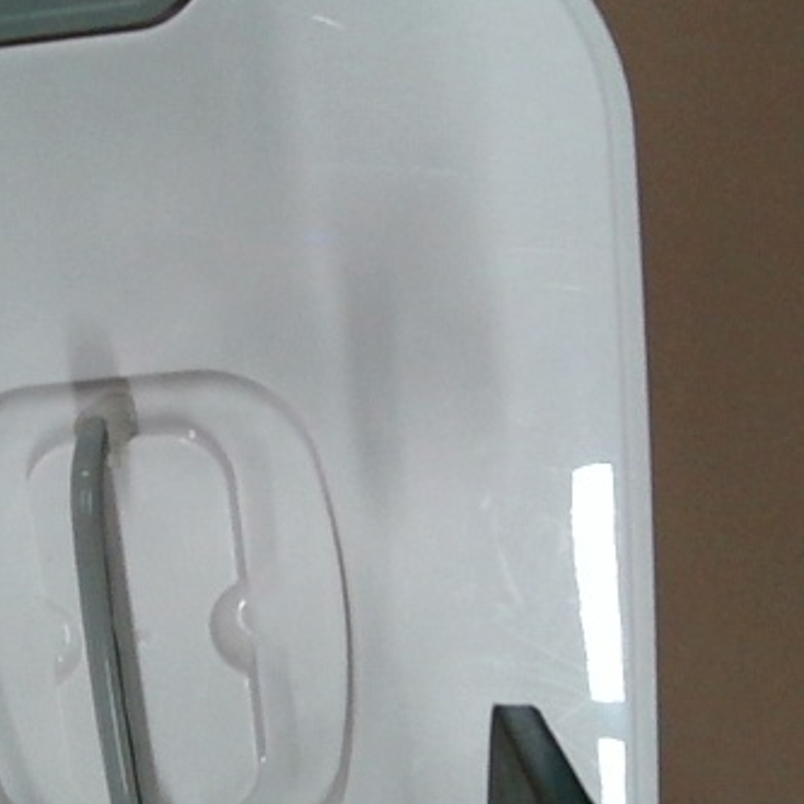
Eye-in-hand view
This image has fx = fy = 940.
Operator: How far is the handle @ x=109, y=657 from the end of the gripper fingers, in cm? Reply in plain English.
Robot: The gap is 5.8 centimetres.
